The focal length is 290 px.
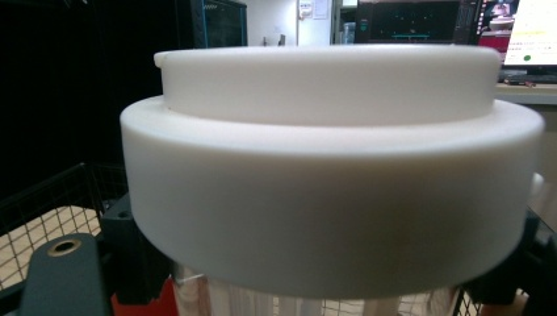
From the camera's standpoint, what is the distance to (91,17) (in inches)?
43.27

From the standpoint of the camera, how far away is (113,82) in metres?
1.214

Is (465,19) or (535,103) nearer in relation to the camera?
(535,103)

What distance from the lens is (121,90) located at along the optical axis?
1250mm

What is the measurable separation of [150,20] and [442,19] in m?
1.482

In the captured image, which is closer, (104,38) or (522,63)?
(104,38)

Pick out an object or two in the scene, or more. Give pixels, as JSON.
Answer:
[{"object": "mesh", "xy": [40, 224]}, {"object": "white lid", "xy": [329, 165]}]

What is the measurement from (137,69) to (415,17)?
146.8 cm

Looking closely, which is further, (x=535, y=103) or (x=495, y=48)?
(x=495, y=48)

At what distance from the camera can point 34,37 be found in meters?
1.024

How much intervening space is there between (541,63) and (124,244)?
1.996 meters

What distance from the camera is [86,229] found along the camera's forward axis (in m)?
0.439

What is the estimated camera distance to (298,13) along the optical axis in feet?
9.990

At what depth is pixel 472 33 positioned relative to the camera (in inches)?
60.08

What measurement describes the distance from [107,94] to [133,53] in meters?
0.207

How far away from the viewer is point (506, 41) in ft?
4.831

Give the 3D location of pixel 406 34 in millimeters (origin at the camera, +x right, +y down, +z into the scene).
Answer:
(726, -692, 1602)

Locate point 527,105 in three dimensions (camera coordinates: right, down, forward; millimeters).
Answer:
(1056, -219, 1200)
